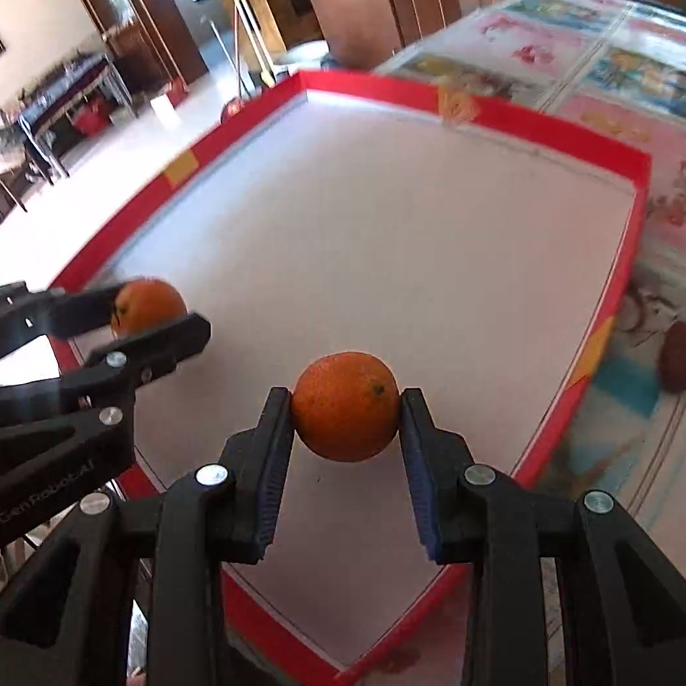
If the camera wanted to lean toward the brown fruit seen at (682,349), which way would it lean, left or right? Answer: right
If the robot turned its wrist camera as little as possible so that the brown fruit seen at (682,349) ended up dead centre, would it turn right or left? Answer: right
